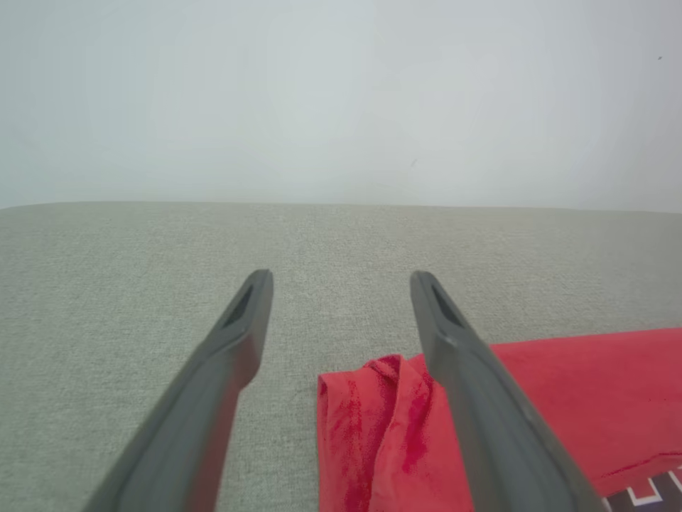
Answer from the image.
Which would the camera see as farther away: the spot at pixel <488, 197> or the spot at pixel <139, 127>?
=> The spot at pixel <488, 197> is deeper.
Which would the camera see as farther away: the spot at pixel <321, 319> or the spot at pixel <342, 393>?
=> The spot at pixel <321, 319> is deeper.
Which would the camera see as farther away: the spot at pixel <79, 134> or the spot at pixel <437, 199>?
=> The spot at pixel <437, 199> is deeper.
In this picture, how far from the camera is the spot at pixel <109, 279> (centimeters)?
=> The spot at pixel <109, 279> sits about 26.8cm away.
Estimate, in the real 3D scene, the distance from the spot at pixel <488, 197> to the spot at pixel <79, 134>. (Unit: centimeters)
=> My estimate is 69.2cm.
